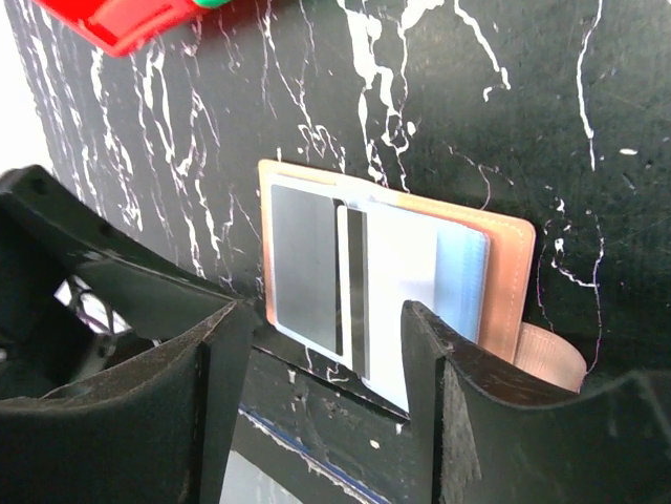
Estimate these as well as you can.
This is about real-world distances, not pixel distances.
Distance (pixel (652, 366), pixel (316, 471)) = 237 millimeters
Euclidean distance pixel (568, 158) to pixel (593, 284) = 42 millimeters
camera-nearest of pixel (201, 190) and pixel (593, 284) = pixel (593, 284)
